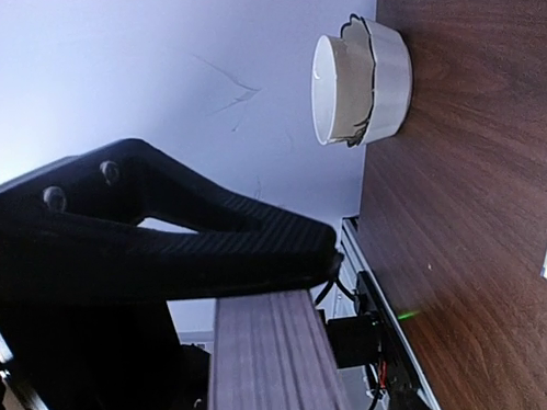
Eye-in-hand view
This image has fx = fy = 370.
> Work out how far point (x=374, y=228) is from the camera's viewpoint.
459 mm, roughly.
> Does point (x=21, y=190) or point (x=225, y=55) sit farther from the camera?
My answer is point (x=225, y=55).
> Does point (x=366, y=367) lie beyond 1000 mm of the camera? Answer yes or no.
no
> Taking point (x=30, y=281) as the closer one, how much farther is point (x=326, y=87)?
Just about 322 mm.
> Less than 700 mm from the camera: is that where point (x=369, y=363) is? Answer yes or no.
yes
